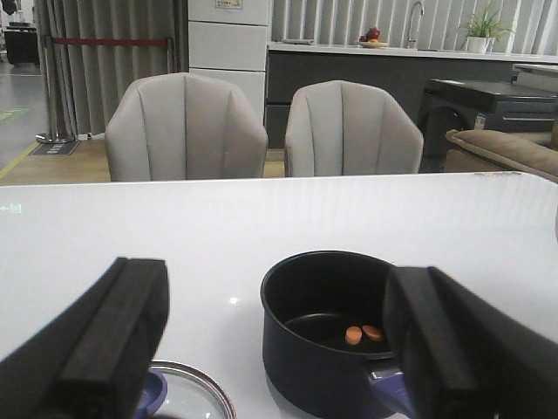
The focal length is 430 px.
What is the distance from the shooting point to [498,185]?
1024 mm

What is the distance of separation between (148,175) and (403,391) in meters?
1.155

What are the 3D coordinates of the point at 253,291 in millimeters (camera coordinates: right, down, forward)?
(-35, 133, 563)

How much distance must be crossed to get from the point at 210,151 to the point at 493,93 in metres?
1.360

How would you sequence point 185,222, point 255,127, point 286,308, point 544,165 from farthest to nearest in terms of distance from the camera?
point 544,165 → point 255,127 → point 185,222 → point 286,308

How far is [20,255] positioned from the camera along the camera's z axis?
0.617 metres

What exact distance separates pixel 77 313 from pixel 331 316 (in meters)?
0.461

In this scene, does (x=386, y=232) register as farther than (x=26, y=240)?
Yes

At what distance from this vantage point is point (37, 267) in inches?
23.28

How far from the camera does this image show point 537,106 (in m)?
1.926

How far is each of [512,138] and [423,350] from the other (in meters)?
1.883

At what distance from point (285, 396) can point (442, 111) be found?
2.143 m

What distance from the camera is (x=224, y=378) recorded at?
42.6 centimetres

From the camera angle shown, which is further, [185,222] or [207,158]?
[207,158]

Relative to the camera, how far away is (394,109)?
1437 mm

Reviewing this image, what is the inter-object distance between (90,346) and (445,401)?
0.202 feet

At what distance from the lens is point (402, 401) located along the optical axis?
0.977 feet

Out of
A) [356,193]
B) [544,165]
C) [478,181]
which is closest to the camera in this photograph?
[356,193]

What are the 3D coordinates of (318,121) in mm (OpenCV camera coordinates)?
(129, -226, 1414)

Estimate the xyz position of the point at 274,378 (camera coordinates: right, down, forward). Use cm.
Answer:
(-0.5, 18.0, 41.2)

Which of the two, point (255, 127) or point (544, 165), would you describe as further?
point (544, 165)

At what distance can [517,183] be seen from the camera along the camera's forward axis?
1046 mm

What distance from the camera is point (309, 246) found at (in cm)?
68.9
